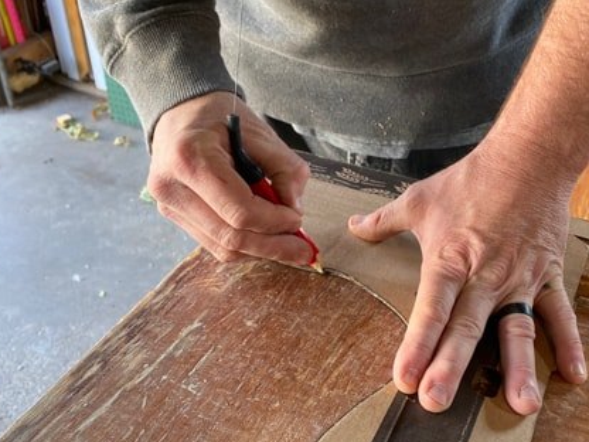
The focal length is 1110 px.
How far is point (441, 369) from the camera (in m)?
0.621
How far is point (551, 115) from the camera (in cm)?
67.8
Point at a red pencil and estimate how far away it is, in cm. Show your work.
Position in the image: (261, 182)
Opposite edges: (227, 118), (322, 272)
Apparent size = sqrt((322 - 227)**2 + (272 - 118)**2) = 181 px
Physical size ~ 11.5 cm
Depth = focal length * physical size / apparent size = 1110 * 11.5 / 181 = 70.5 cm
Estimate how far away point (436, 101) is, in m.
0.860
